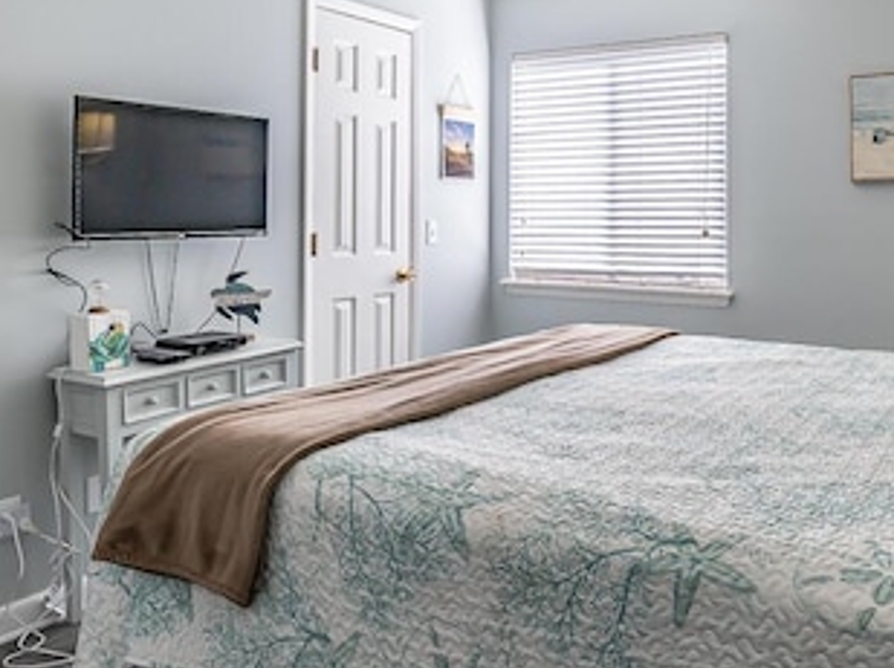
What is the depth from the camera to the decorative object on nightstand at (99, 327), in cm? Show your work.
Edge pixels: (98, 281), (98, 373)
Physical span across the line of sight ≈ 29.2 cm
Span in the image = 373 - 281 = 92 px
Focal length ≈ 890 px
Distance = focal length * physical span / span in the image = 890 * 29.2 / 92 = 282.5 cm
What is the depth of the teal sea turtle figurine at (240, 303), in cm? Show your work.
Edge pixels: (210, 293), (271, 293)
Physical span across the line of sight ≈ 22.9 cm
Span in the image = 271 - 210 = 61 px
Distance = focal length * physical span / span in the image = 890 * 22.9 / 61 = 334.1 cm
